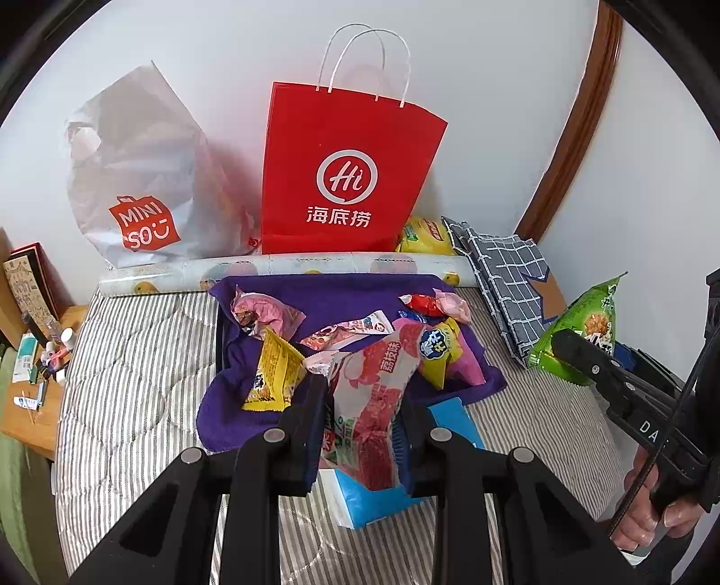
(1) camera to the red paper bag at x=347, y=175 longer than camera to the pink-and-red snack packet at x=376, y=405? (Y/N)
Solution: Y
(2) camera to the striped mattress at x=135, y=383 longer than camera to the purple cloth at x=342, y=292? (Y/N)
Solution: N
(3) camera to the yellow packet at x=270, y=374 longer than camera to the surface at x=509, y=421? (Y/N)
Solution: N
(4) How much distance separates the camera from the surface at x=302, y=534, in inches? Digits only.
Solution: 7.7
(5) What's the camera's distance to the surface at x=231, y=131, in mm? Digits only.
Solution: 339
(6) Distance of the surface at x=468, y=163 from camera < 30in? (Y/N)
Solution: Y
